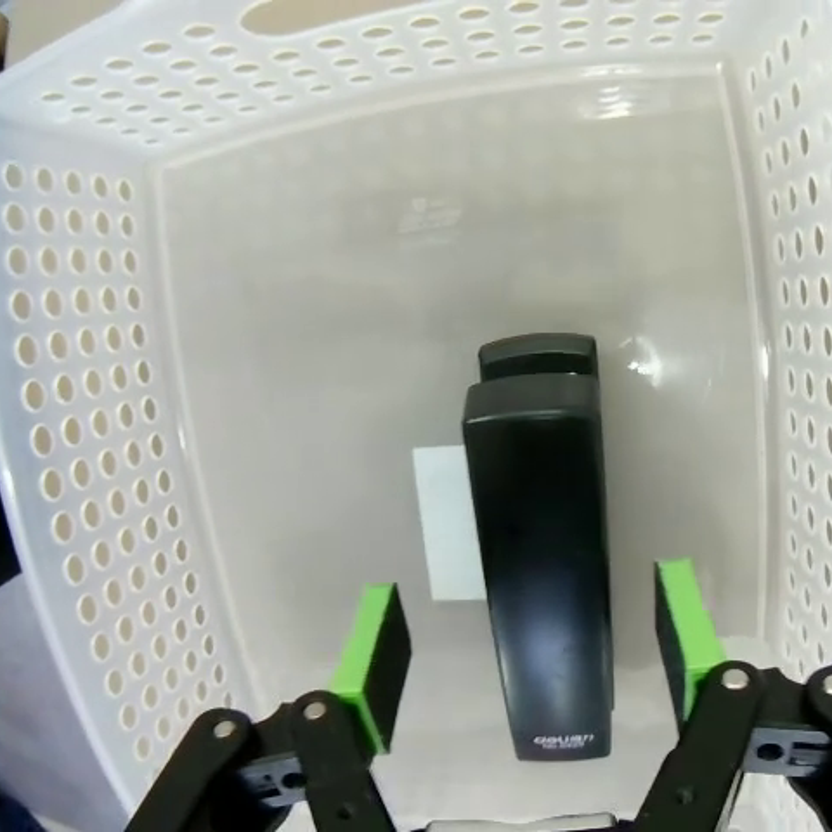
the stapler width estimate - 2.8 centimetres
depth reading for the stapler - 13.5 centimetres
